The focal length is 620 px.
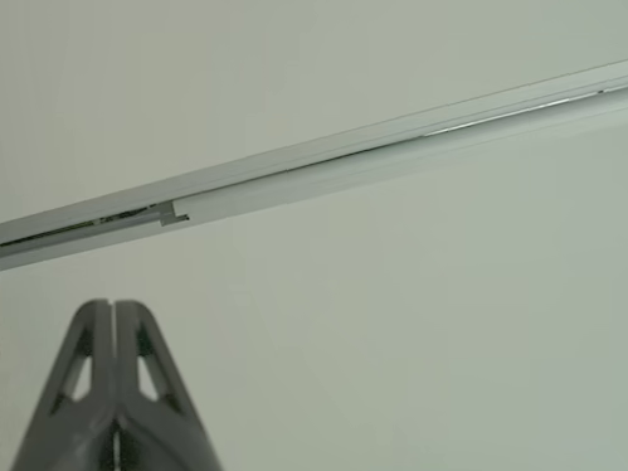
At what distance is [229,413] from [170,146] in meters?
0.435

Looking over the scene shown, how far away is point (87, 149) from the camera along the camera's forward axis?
68.2 centimetres

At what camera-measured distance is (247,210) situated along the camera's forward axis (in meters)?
0.774

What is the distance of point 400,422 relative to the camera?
100.5 cm

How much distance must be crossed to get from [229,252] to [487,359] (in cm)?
41.6

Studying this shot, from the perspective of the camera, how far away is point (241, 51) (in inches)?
26.77

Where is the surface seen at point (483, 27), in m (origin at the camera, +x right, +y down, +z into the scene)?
(0.172, -0.220, 0.745)

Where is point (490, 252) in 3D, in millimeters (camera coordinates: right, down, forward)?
(214, 24, 880)

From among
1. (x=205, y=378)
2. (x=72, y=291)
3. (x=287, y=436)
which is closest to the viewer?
(x=72, y=291)

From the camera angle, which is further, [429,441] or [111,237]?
[429,441]

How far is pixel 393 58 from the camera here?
73.4 centimetres

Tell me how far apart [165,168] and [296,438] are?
0.498 metres

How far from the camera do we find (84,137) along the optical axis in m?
0.675

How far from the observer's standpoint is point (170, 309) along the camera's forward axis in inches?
31.80

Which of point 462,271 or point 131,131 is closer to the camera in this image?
point 131,131

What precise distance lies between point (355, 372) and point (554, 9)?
506mm

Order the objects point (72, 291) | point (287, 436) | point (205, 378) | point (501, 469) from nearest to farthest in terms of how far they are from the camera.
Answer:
point (72, 291), point (205, 378), point (287, 436), point (501, 469)

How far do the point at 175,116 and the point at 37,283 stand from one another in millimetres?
284

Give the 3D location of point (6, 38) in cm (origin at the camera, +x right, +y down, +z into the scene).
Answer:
(-31.3, -21.1, 59.8)

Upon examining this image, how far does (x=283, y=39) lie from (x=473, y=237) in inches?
13.98

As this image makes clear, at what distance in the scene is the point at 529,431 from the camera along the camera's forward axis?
1.066 meters

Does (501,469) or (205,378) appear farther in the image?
(501,469)

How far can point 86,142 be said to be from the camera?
677 mm
